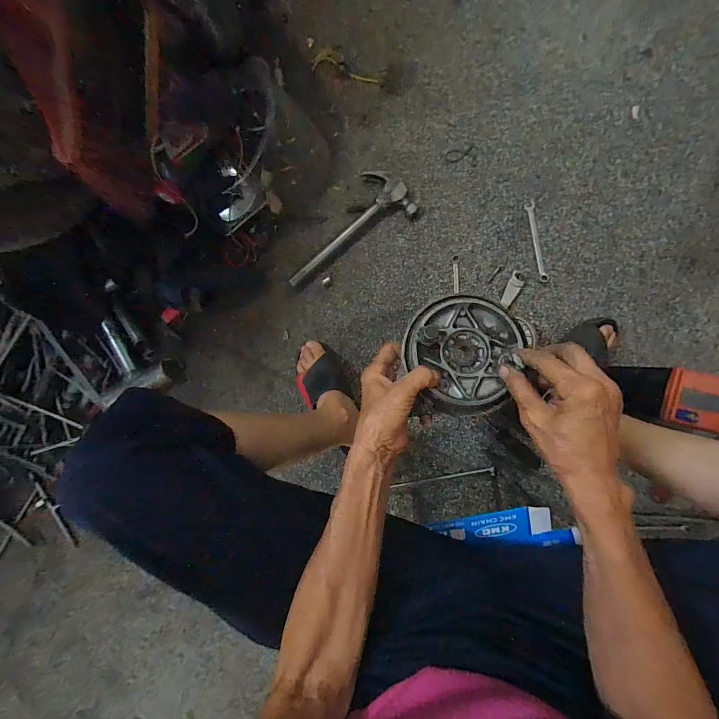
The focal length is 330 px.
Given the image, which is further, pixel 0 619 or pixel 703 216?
pixel 0 619

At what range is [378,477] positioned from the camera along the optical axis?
1.072ft

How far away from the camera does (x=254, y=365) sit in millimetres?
699

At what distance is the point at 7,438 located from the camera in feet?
2.485

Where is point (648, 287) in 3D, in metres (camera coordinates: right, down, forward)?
(0.543, -0.135, 0.621)

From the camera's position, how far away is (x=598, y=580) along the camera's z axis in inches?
10.44

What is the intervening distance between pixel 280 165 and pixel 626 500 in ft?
2.441

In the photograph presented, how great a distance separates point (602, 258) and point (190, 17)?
0.825 meters

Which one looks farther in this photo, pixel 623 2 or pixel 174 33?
pixel 623 2

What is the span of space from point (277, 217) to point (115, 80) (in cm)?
29.3

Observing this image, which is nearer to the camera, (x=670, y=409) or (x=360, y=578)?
(x=360, y=578)

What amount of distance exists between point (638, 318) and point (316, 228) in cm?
64.5

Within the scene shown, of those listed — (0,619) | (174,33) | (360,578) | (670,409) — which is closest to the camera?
(360,578)

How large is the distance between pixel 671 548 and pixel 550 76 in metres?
1.087

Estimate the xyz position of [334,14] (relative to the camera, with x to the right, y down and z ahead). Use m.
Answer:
(-0.051, -0.701, 0.673)

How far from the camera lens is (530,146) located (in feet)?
2.105

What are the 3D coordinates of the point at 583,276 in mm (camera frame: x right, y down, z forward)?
(428, -158, 632)

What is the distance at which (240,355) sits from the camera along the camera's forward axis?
2.305 ft

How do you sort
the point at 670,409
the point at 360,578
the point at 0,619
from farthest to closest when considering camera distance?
the point at 0,619, the point at 670,409, the point at 360,578

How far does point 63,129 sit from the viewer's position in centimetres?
43.7

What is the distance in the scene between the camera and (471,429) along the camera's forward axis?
645mm

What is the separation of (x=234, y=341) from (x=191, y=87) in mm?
449

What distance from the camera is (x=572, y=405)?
26.3 cm
